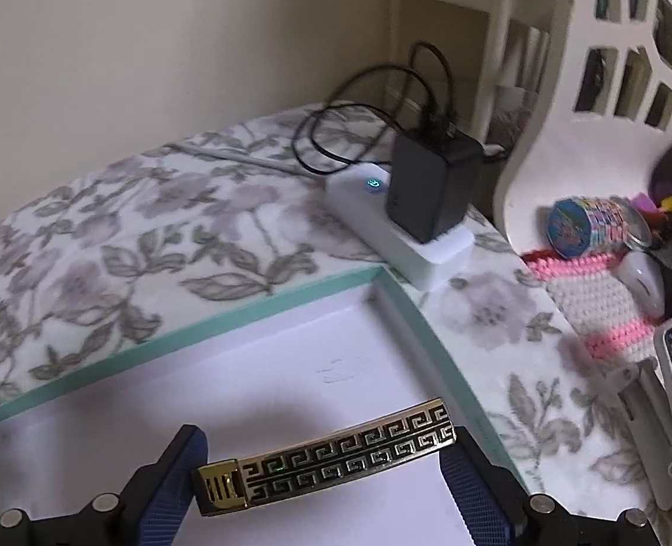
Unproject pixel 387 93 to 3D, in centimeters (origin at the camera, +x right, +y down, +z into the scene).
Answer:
(7.9, -27.7, 50.3)

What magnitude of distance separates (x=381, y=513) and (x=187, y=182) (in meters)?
0.324

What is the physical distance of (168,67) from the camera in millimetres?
362

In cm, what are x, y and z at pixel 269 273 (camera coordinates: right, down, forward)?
(-4.6, 0.0, 24.8)

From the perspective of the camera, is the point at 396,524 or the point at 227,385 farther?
the point at 227,385

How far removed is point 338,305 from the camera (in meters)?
0.221

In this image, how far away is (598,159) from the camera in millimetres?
288

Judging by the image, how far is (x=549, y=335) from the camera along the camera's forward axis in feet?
0.710

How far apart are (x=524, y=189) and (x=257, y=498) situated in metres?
0.300

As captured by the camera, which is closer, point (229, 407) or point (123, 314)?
point (229, 407)

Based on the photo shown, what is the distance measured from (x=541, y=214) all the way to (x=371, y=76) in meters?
0.330

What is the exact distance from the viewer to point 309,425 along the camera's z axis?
175mm

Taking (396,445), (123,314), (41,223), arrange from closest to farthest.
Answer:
(396,445) → (123,314) → (41,223)

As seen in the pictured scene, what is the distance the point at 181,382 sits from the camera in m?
0.189

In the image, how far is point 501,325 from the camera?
0.222m

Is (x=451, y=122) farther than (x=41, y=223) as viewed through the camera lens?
No

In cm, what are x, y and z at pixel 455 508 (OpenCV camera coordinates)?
(6.1, 11.4, 14.4)

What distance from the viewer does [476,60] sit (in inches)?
19.97

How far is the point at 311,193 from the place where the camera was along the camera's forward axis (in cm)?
30.8

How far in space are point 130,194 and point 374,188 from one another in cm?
24.4

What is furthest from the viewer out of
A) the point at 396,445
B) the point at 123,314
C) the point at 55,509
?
the point at 123,314

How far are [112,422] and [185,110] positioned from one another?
386mm

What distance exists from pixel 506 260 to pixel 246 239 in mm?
202
